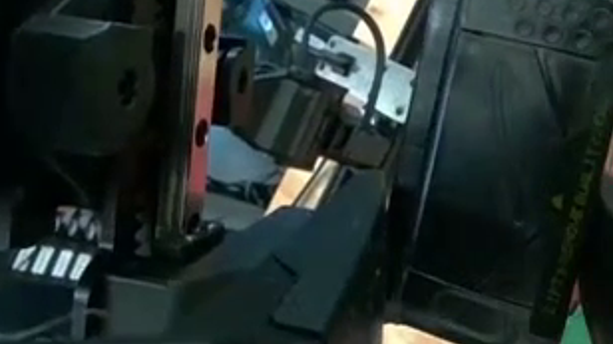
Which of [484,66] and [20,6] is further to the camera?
[20,6]

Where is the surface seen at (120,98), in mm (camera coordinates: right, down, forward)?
(-34, -14, 128)

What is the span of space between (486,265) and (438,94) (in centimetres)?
2.4

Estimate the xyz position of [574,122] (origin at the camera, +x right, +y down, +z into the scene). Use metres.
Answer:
(0.035, -0.006, 0.080)

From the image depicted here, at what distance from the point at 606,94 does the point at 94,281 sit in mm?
101

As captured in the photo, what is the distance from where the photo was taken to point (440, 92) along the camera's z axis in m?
0.087

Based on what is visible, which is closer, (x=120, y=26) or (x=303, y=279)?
(x=303, y=279)

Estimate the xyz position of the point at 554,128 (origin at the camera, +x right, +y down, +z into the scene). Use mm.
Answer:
(33, -6, 82)

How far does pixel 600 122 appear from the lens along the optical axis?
0.079 metres

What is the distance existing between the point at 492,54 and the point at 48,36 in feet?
0.251

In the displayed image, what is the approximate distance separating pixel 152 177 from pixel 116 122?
0.068ft

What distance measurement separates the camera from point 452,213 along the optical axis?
88 millimetres

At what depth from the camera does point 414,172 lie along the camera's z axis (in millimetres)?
89

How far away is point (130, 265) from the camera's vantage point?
141mm

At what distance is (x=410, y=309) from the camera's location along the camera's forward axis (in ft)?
0.299

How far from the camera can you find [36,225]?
0.135 metres

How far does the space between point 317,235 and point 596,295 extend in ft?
0.131

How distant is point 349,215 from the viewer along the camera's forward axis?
8.8 centimetres

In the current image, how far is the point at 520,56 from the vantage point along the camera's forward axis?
81 mm

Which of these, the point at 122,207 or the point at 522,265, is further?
the point at 122,207
